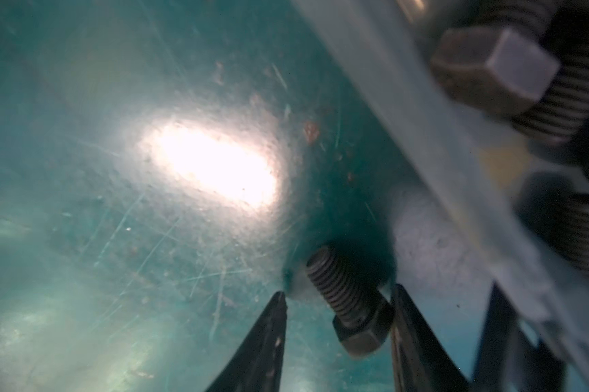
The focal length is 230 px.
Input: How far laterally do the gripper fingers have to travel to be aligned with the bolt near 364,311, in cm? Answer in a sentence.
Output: Compared with the fingertips, the bolt near 364,311 sits off to the side by 1.4 centimeters right.
